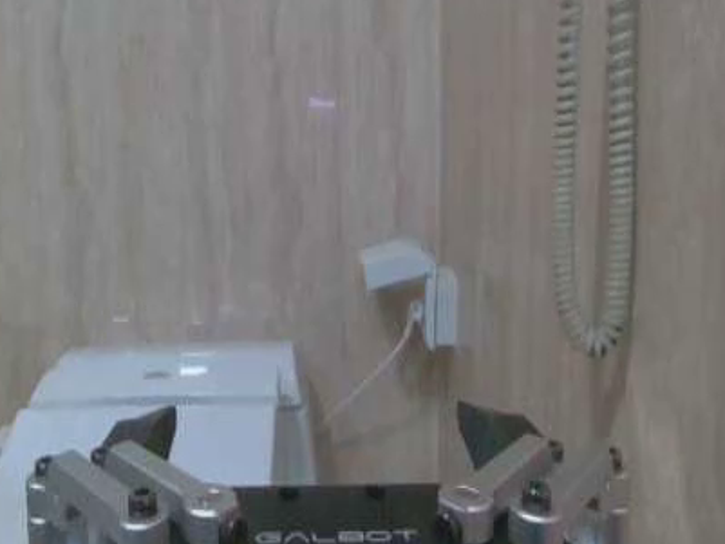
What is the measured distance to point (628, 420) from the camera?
1.530ft

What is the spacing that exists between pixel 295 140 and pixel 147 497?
967 mm

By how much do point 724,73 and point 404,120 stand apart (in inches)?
29.54

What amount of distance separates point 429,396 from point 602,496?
0.98 metres

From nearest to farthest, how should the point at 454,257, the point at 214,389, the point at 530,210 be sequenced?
the point at 530,210 → the point at 214,389 → the point at 454,257

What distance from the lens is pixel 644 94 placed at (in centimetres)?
44.5

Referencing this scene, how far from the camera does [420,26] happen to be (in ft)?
3.53

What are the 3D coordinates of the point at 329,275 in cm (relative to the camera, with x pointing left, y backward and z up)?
(6.5, -111.2, -0.4)

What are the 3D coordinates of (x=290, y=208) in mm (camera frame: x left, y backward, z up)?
(139, -1092, 91)

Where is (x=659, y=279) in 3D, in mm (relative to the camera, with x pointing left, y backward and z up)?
(-204, -428, -3)

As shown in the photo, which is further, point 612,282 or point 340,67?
point 340,67

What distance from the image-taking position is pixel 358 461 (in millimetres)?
1143

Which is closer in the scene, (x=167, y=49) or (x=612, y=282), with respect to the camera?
(x=612, y=282)

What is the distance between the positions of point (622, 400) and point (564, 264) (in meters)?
0.09

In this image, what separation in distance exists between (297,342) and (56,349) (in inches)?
18.73

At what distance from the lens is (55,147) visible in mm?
1036

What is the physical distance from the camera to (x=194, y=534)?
136mm

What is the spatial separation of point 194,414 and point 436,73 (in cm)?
63.4

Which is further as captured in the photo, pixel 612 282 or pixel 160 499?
pixel 612 282

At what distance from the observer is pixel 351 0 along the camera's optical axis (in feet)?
3.47

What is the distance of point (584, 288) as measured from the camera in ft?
1.57

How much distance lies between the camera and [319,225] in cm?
110.0

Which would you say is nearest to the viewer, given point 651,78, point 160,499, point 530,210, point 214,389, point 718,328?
point 160,499
